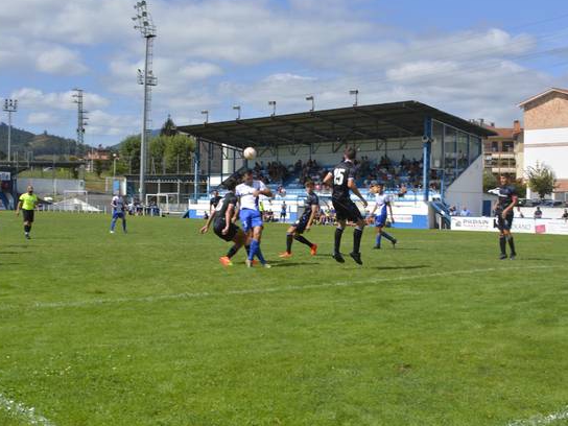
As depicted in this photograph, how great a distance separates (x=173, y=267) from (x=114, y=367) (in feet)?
24.5

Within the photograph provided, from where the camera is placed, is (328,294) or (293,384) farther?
(328,294)

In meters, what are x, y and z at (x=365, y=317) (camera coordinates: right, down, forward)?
(0.97, 1.24, 7.61)

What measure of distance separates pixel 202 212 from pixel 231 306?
182 feet

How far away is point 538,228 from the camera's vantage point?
3783 centimetres

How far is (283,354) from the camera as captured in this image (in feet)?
19.5

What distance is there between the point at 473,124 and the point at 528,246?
3226 centimetres

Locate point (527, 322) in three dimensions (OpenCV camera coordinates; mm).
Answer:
(2784, 1245, 7364)

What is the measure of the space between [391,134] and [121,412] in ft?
181

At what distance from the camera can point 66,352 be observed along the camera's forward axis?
5931 mm

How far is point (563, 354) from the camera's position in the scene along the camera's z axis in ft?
19.7

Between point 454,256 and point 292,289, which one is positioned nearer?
point 292,289

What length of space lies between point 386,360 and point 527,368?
1.21 m

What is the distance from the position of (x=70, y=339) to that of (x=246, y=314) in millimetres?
2164

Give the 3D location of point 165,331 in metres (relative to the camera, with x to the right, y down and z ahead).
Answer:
(-1.26, 1.26, 6.87)

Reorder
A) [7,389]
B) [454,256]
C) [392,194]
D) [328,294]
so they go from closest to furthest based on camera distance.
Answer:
[7,389], [328,294], [454,256], [392,194]

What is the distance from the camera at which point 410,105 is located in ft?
156

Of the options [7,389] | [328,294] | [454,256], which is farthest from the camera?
[454,256]

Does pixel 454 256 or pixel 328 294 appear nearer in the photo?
pixel 328 294

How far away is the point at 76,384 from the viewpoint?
5.00 m

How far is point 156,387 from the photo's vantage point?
4.95 m

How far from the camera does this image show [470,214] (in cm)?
5232

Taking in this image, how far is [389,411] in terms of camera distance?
178 inches
